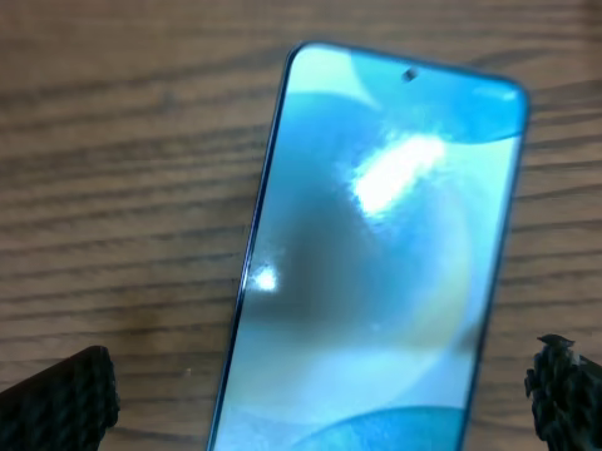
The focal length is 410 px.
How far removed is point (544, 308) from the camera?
0.129 m

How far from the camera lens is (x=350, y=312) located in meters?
0.122

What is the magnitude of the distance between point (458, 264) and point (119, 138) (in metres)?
0.114

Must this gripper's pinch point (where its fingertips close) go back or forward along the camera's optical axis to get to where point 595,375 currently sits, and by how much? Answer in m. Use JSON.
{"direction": "back", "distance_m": 0.019}

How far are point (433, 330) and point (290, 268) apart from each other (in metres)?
0.047

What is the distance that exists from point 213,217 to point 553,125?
0.375 ft

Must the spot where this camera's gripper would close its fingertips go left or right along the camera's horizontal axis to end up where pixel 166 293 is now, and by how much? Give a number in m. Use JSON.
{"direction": "left", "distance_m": 0.045}

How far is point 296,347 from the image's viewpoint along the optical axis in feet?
0.402

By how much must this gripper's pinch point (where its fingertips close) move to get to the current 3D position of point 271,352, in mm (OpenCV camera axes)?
(-10, 4, 28)

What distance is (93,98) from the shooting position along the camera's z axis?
0.437 ft

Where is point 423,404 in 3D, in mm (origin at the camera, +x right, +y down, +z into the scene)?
(37, 54, 121)

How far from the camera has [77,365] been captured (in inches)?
3.16

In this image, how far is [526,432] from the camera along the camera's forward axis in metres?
0.129

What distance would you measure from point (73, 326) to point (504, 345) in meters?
0.139

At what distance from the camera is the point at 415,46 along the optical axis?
0.429 feet

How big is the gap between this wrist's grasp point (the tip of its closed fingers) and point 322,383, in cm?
3.1

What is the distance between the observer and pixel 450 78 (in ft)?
0.398

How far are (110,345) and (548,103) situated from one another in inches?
6.38

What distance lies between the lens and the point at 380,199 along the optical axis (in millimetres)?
122

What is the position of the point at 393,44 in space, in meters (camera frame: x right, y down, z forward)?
(0.030, -0.059, 0.131)

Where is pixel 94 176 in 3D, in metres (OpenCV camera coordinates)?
(-0.067, -0.016, 0.133)

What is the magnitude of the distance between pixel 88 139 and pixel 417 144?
0.104 meters
